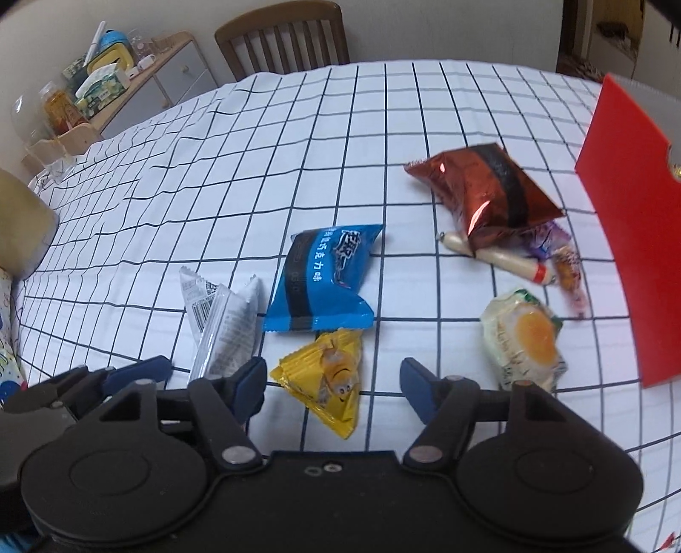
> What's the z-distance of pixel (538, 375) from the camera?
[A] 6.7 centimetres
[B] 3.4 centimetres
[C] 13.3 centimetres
C
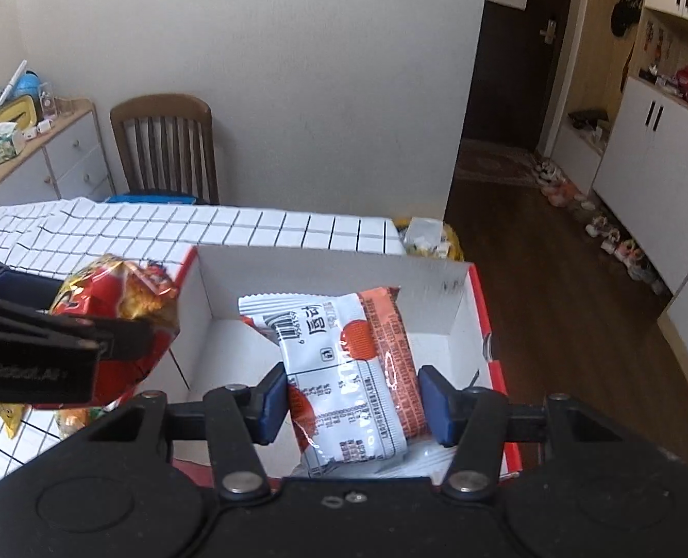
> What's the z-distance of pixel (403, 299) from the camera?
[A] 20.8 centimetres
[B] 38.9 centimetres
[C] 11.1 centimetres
B
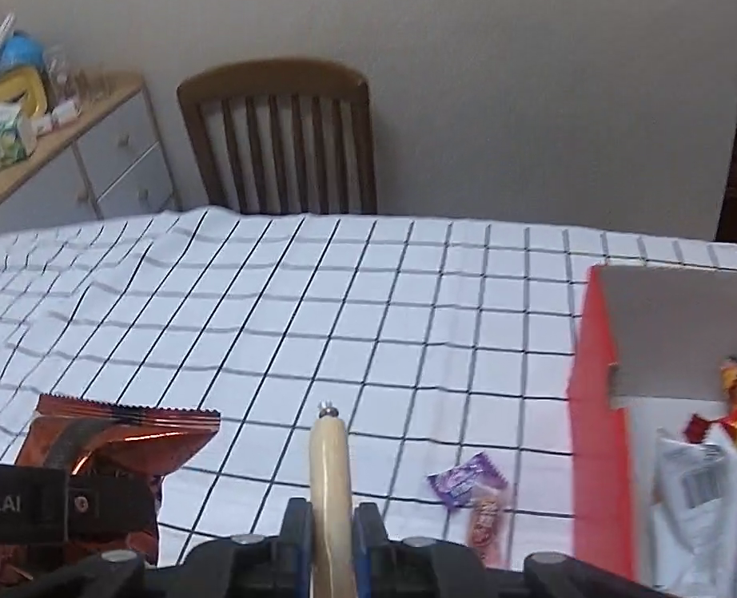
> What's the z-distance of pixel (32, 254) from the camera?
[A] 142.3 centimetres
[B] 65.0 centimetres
B
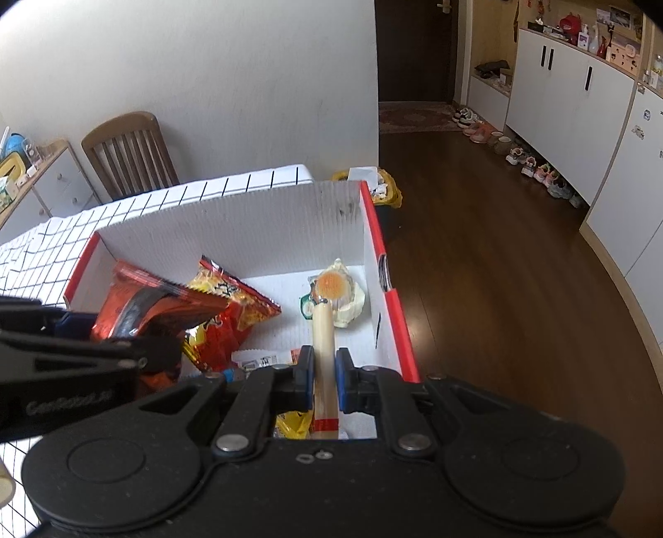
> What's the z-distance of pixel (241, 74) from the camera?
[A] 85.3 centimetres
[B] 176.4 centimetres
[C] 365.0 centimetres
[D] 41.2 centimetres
A
